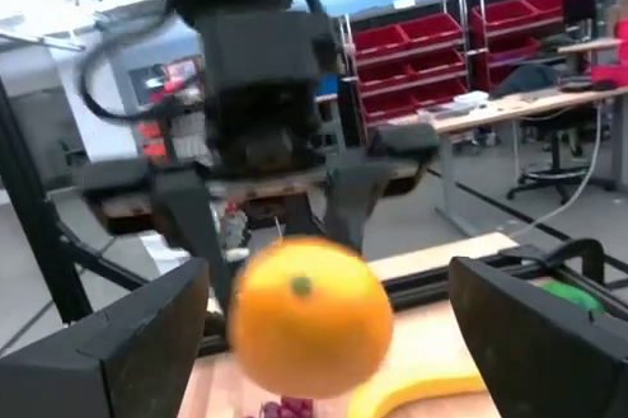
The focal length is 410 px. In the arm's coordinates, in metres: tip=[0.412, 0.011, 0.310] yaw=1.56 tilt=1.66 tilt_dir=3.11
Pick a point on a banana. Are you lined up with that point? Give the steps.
Banana: at (397, 386)
Going straight down, the gripper lands at: (347, 360)
Offset right in the image: about 0.048 m
Offset up in the image: about 0.286 m, after correcting for the viewing angle (in raw pixels, the point is below the landing spot)
Image right, in the arm's axes = (cos(yaw), sin(yaw)) = (cos(1.56), sin(1.56)) = (0.011, 1.000)
Image up, in the arm's axes = (-sin(yaw), cos(yaw)) = (-1.000, 0.011)
Move = offset right * image right + offset up * image up = 0.048 * (0.011, 1.000) + 0.286 * (-1.000, 0.011) = (-0.285, 0.051) m
New position = tip + move = (0.412, 0.011) + (-0.285, 0.051) = (0.127, 0.062) m
Length of the move = sqrt((-0.285)^2 + 0.051^2) = 0.290 m
Lined up (within 0.02 m)? 0.290 >= 0.02, so no
